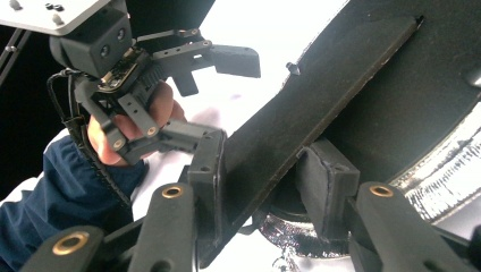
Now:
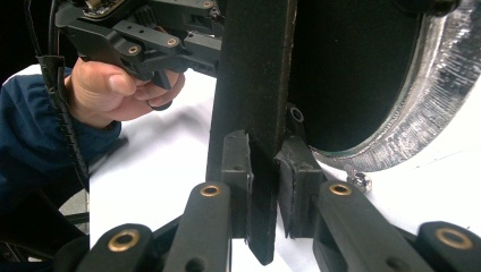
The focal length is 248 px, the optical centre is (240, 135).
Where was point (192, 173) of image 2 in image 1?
hidden
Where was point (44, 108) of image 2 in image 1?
[75, 160]
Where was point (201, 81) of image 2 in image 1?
[209, 86]
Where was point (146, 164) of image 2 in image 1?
hidden
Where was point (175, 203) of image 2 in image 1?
hidden
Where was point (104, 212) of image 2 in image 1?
hidden
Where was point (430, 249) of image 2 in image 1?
on the gripper
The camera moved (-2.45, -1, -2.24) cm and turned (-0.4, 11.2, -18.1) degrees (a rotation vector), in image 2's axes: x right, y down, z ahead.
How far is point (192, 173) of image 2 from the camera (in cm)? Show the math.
Match in image 1: hidden, so can't triangulate
Depth ≈ 20.8 cm
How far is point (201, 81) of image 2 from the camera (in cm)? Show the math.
Match in image 1: (209, 86)
Lens distortion: small
Without the rotation = (209, 86) rotated by (0.4, -11.2, 18.1) degrees = (177, 67)
Parallax in x = 177 − 201 = -24 px
Pixels from centre = 177 − 240 = -63 px
Depth = (focal length × move right − pixels from centre × move ahead) ÷ parallax = (248 × (-2.45) − (-63) × (-2.24)) ÷ (-24) = (-607.6 − 141.12) ÷ (-24) = -748.72 ÷ (-24) = 31.2 cm
